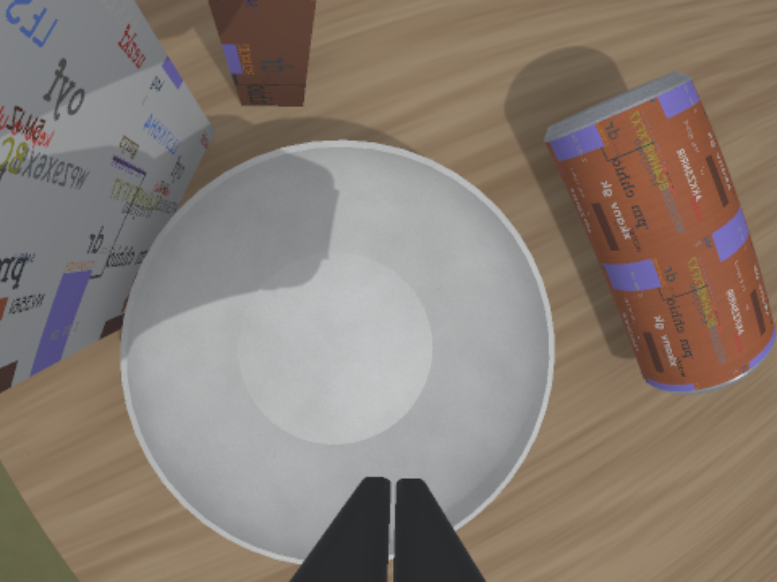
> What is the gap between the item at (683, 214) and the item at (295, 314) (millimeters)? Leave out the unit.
32
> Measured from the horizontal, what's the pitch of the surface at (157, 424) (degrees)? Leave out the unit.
58
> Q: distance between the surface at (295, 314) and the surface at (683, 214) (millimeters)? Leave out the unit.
148
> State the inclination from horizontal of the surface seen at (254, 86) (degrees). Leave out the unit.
90
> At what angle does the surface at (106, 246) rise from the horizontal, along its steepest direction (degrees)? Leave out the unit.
90
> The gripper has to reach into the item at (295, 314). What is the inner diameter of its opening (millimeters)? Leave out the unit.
146
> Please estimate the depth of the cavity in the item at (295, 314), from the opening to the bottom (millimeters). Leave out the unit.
35
